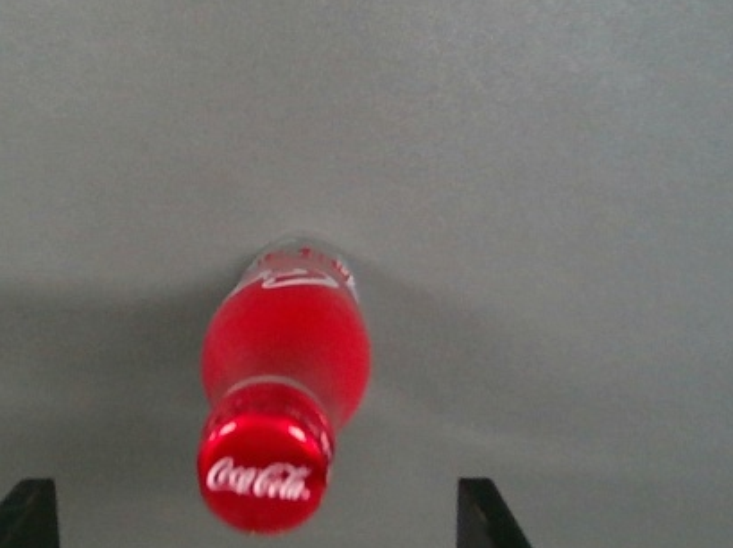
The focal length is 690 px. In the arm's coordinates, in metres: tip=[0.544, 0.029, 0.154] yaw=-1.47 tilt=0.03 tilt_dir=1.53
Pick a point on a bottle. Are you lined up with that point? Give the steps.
Bottle: at (287, 339)
Where the gripper would land: (249, 492)
Offset right in the picture ≈ 0.008 m
Offset up in the picture ≈ 0.025 m
Picture right, in the arm's axes = (cos(yaw), sin(yaw)) = (cos(-1.47), sin(-1.47)) = (0.101, -0.995)
Picture up, in the arm's axes = (-sin(yaw), cos(yaw)) = (0.995, 0.101)
Move = offset right × picture right + offset up × picture up = 0.008 × (0.101, -0.995) + 0.025 × (0.995, 0.101) = (0.026, -0.005) m
New position = tip + move = (0.544, 0.029) + (0.026, -0.005) = (0.570, 0.024) m
Distance to move = √(0.026² + (-0.005)²) = 0.026 m
Lined up (within 0.02 m)? 0.026 ≥ 0.02, so no
